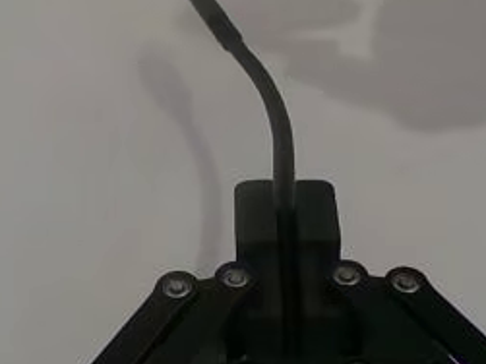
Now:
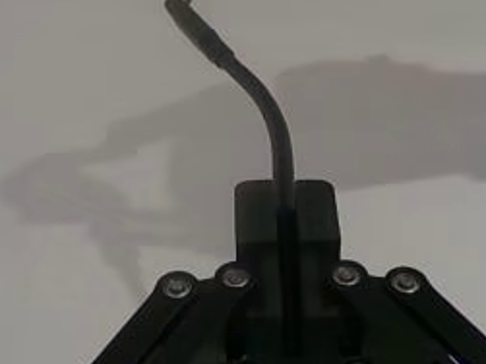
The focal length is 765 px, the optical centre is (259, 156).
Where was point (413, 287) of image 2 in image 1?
on the gripper
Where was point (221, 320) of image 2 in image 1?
on the gripper
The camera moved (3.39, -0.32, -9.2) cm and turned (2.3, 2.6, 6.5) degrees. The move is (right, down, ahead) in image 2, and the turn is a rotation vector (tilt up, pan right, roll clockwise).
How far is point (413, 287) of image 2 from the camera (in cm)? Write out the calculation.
In image 1: it moves with the camera, so can't triangulate
Estimated depth ≈ 14.3 cm
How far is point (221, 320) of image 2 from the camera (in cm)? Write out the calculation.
In image 1: it moves with the camera, so can't triangulate
Estimated depth ≈ 13.8 cm
